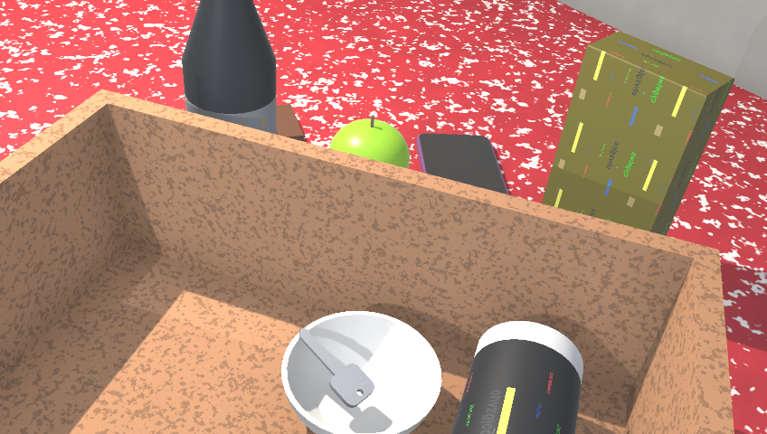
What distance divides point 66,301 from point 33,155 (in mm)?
109

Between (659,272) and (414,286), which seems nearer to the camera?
(659,272)

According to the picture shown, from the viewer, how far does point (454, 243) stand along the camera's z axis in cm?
42.2

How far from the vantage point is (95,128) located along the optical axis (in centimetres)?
43.9

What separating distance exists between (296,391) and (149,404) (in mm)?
86

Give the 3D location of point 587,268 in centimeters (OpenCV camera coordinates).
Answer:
(11.5, 2.9, 40.3)

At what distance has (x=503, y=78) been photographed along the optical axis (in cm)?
78.9

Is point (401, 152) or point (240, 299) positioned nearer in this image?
point (240, 299)

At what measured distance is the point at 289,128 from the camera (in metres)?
0.645

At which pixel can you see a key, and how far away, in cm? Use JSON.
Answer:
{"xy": [343, 377], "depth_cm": 40.7}

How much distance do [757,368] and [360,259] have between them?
28.1cm

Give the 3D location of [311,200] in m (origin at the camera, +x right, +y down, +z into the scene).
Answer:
(-0.044, -0.010, 0.438)

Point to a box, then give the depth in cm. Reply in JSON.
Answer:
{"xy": [634, 133], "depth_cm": 45.6}

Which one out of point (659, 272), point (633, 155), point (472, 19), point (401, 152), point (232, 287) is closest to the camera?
point (659, 272)

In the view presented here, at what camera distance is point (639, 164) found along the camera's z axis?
462mm

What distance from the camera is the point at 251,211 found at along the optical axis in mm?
459

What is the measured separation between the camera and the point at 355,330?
441 millimetres

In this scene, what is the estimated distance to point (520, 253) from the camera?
1.350 feet

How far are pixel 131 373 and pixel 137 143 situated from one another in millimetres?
143
